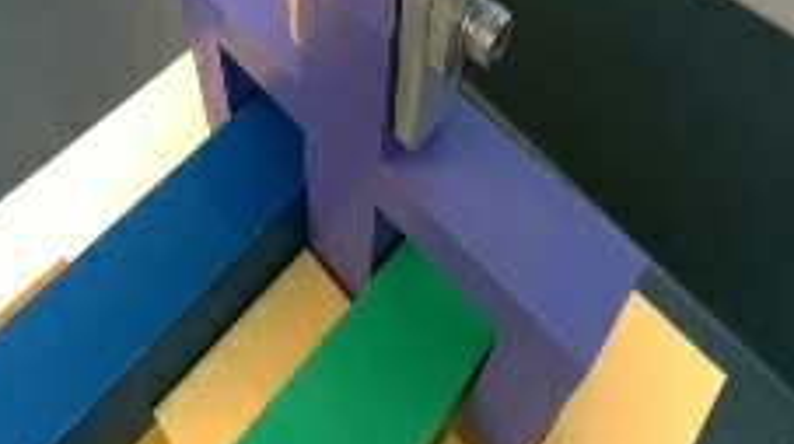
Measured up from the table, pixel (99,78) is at 0.0 inches.
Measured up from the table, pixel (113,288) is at 3.2 inches.
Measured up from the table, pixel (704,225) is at 1.0 inches.
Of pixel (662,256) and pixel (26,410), pixel (662,256) is lower.
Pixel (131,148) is 2.1 inches above the table.
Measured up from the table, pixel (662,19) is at 2.9 inches.
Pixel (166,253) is 3.2 inches above the table.
